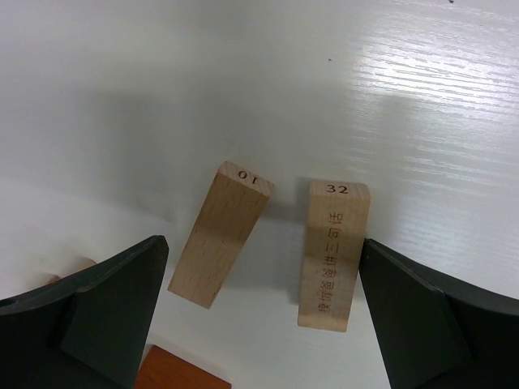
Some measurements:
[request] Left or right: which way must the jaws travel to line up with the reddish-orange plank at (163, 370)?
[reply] Left, judging by the image.
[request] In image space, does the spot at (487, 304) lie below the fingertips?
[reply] Yes.
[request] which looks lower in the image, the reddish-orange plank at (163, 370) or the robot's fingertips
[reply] The reddish-orange plank at (163, 370) is lower in the image.
